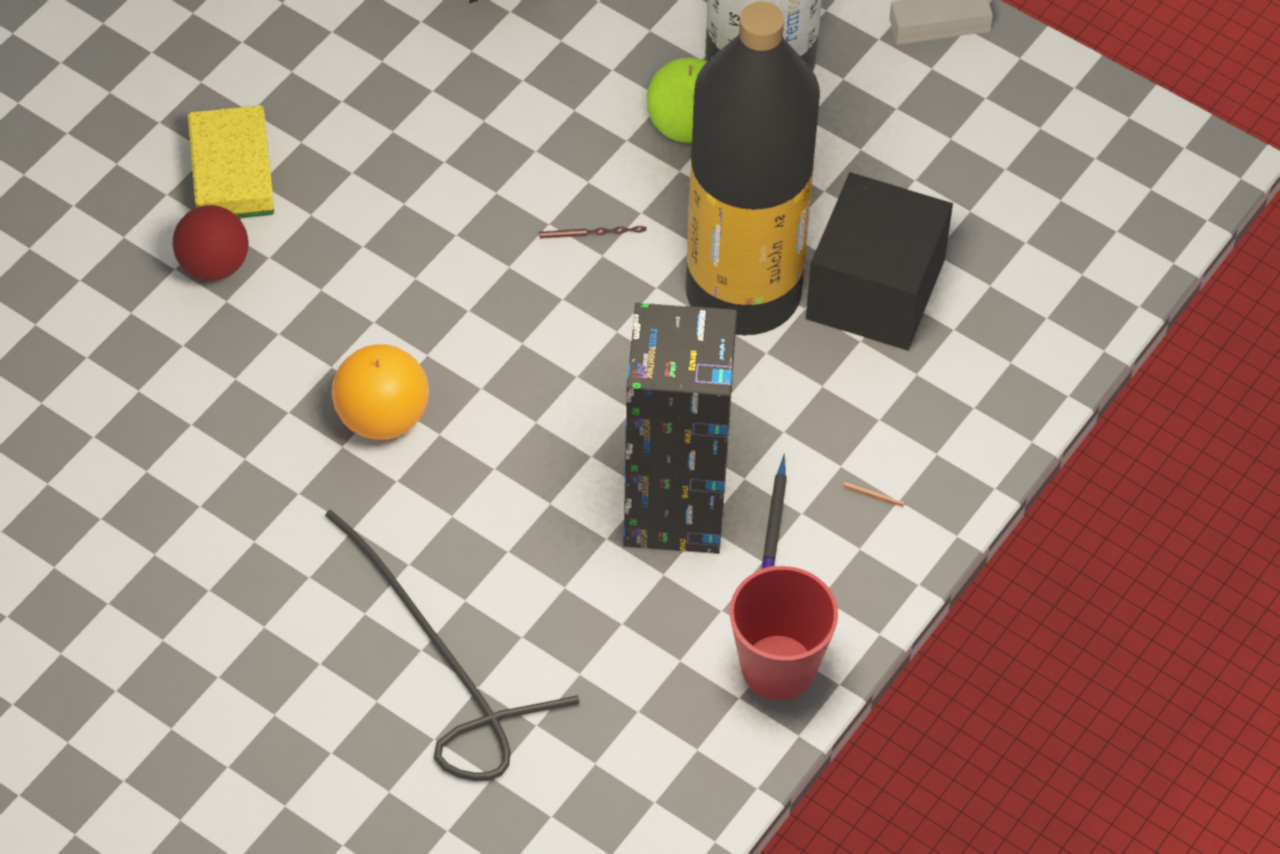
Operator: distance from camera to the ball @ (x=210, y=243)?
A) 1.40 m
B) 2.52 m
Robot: B
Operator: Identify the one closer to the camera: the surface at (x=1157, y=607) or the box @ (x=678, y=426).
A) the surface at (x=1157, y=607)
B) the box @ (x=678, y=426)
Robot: B
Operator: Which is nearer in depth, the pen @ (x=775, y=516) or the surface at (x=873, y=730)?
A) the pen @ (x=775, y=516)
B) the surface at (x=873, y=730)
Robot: A
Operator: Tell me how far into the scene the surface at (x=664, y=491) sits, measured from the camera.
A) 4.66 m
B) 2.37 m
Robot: B
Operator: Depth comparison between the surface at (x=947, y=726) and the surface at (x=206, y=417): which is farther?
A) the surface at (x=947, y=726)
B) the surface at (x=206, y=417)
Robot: A
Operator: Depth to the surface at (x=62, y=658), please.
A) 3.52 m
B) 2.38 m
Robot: B
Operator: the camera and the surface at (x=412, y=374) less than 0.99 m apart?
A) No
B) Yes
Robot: A
